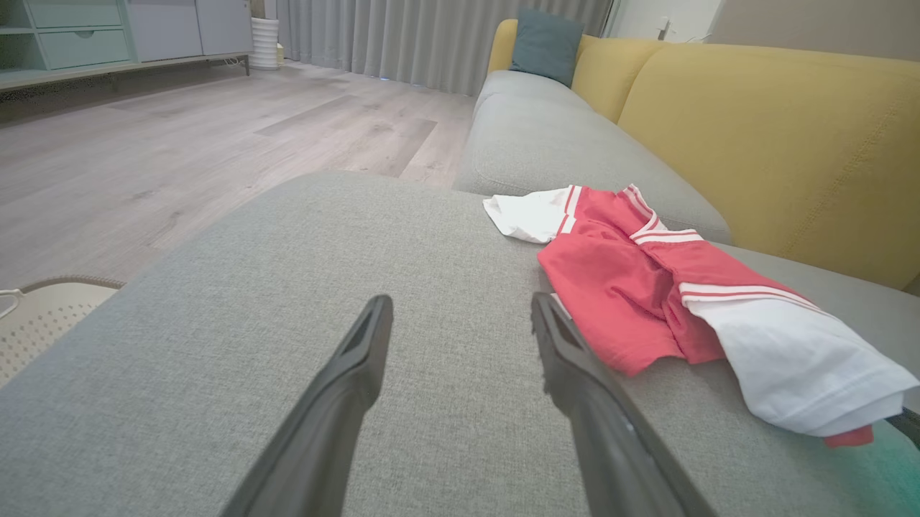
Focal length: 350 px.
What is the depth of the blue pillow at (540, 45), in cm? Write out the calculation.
Physical size ≈ 43.8 cm
Edge pixels: (515, 40), (575, 54)
Size in the image = √((575 - 515)² + (54 - 40)²) = 62 px
Depth = focal length · physical size / size in the image = 350 · 43.8 / 62 = 247.3 cm
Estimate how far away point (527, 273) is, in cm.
32.8
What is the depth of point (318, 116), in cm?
199.6
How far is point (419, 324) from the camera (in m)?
0.259
